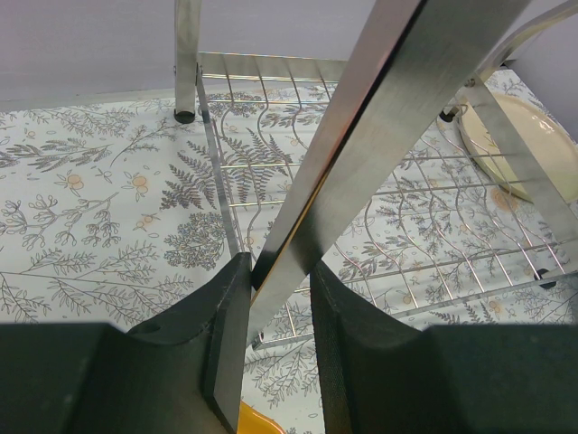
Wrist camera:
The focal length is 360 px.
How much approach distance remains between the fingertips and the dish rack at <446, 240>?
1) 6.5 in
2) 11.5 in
1
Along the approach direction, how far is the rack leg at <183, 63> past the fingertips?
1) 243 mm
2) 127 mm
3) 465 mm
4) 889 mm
1
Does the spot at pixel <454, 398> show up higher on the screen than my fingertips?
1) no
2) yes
1
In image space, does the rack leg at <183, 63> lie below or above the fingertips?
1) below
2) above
2
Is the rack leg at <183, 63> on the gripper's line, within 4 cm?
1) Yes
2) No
2
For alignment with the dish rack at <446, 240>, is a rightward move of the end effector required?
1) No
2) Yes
2
